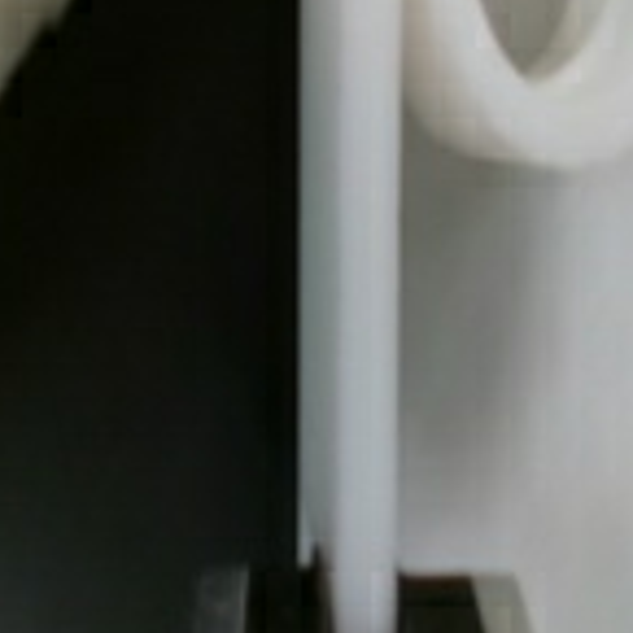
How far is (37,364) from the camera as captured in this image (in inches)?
4.44

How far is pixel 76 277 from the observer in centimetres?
11.2

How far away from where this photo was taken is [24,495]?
4.50 inches

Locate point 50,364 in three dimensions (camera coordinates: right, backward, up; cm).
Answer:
(-4.4, -11.3, -0.4)

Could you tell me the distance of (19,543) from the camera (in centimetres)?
11.5

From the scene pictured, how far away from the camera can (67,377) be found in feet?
0.372

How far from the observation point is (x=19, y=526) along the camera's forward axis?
11.5 cm

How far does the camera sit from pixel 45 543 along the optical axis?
0.378 feet

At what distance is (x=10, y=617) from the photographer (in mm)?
116

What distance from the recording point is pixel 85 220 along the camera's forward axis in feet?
0.366
